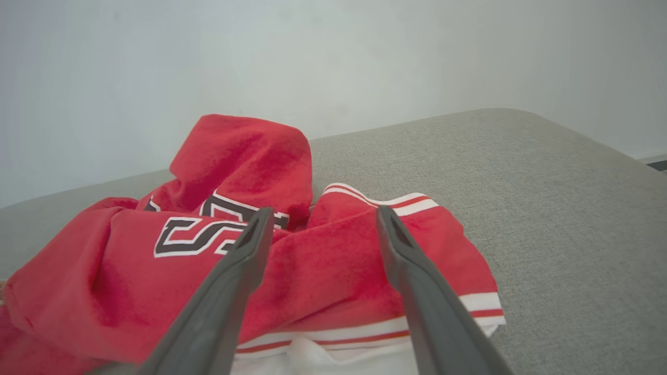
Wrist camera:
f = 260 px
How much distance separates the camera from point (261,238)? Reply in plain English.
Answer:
The camera is 9.2 centimeters from point (261,238).
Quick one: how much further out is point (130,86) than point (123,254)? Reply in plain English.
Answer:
Point (130,86) is 34.6 centimeters farther back.
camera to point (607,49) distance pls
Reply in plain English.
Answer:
49.6 centimeters.
